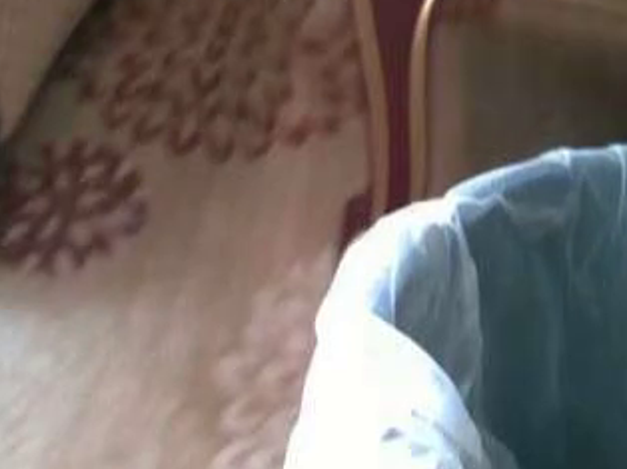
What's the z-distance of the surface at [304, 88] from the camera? approx. 43.0 inches
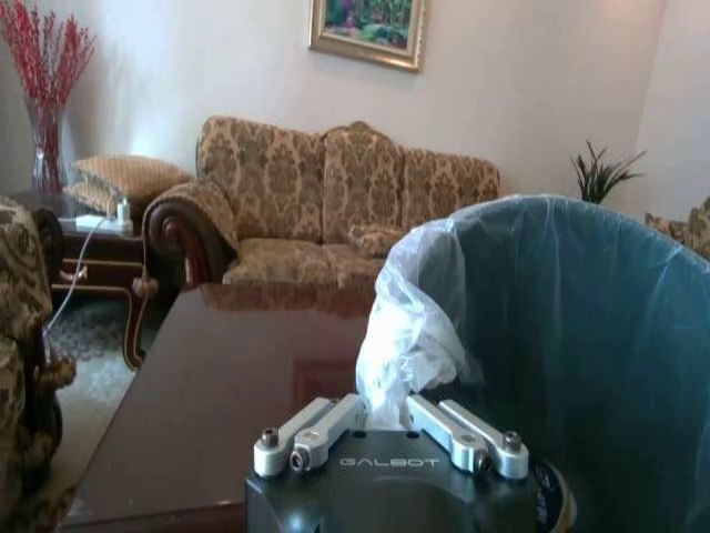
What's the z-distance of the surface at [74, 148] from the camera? approx. 86.8 inches
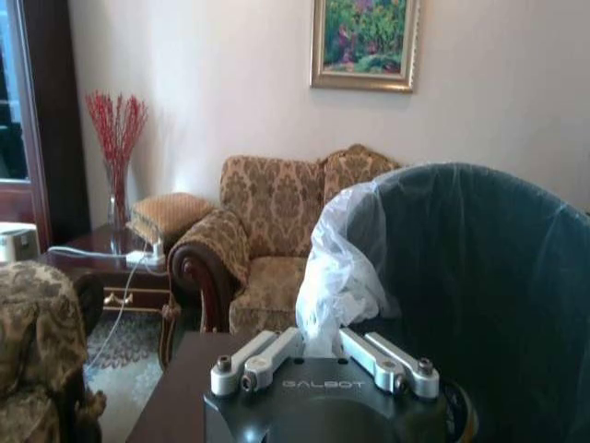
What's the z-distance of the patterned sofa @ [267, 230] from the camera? approx. 83.8 inches
